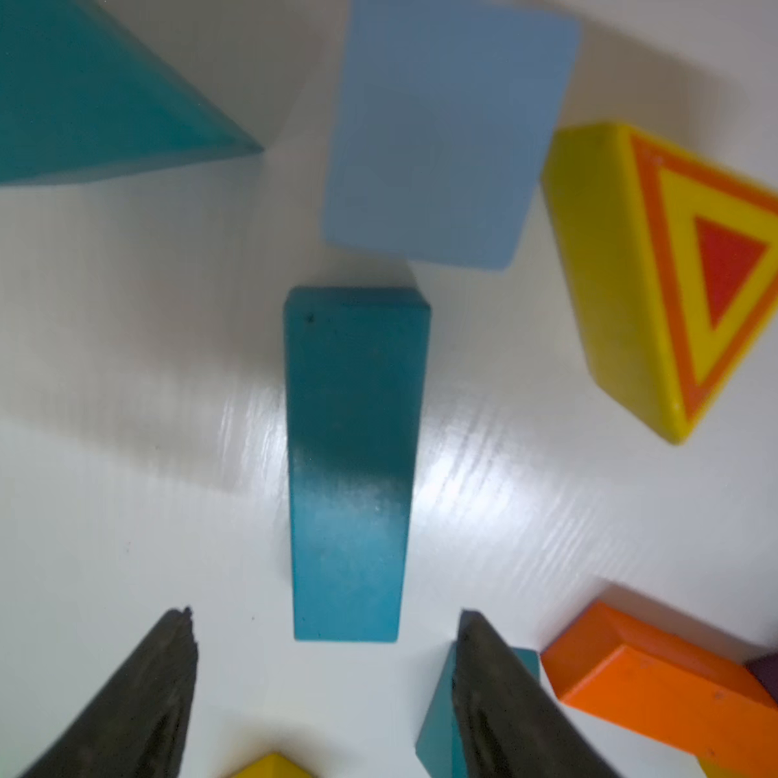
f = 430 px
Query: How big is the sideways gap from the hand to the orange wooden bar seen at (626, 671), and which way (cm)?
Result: Looks like 8.6 centimeters right.
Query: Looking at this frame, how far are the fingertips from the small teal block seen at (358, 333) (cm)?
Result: The small teal block seen at (358, 333) is 6.2 centimeters away.
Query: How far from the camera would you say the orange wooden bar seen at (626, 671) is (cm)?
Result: I'd say 12.3 centimeters.
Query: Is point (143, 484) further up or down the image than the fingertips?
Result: In the image, point (143, 484) appears further up.
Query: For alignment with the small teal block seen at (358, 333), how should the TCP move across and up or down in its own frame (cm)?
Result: To line the gripper up with the small teal block seen at (358, 333) in its own frame, it should move 0.6 centimeters right and 5.8 centimeters up.
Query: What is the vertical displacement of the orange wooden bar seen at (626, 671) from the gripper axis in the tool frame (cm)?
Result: Estimate: 3.5 centimeters down.
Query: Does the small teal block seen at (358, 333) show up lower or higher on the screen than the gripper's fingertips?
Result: In the photo, the small teal block seen at (358, 333) appears higher than the gripper's fingertips.
